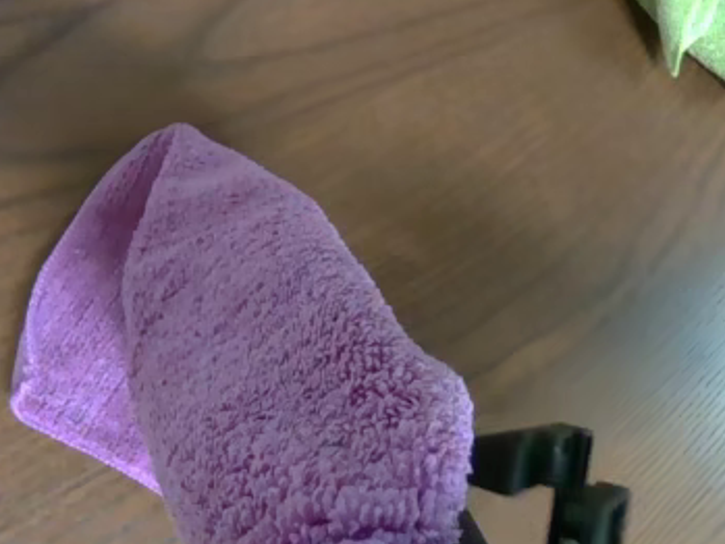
**Question:** Is the spot at (67, 79) in excess of 5.4 inches from the lens?
A) Yes
B) No
**Answer:** A)

**Question:** Which is the more faraway one, the spot at (530, 291) or the spot at (379, 503)?
A) the spot at (530, 291)
B) the spot at (379, 503)
**Answer:** A)

**Question:** Can you see whether the spot at (717, 34) or the spot at (352, 77) is farther from the camera?
A) the spot at (352, 77)
B) the spot at (717, 34)
**Answer:** B)

**Question:** Checking: how far is the spot at (717, 34) from the spot at (588, 221)?
A) 11.8 inches
B) 3.9 inches
C) 6.8 inches
D) 2.3 inches
**Answer:** C)

**Question:** In this picture, how far from the camera is the spot at (472, 92)?
A) 16.4 inches
B) 24.8 inches
**Answer:** A)

**Question:** what is distance of the spot at (588, 221) to the camera
A) 11.7 inches
B) 16.8 inches
**Answer:** B)

